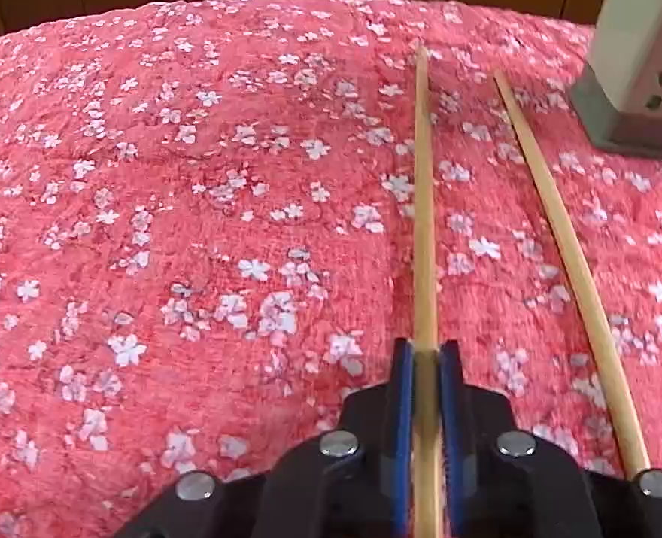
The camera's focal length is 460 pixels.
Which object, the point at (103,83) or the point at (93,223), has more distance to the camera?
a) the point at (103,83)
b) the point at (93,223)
a)
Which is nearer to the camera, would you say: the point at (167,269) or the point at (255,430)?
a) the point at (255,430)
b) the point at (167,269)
a)
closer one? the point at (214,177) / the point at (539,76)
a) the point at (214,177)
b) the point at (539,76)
a)
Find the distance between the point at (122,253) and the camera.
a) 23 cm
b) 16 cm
b)
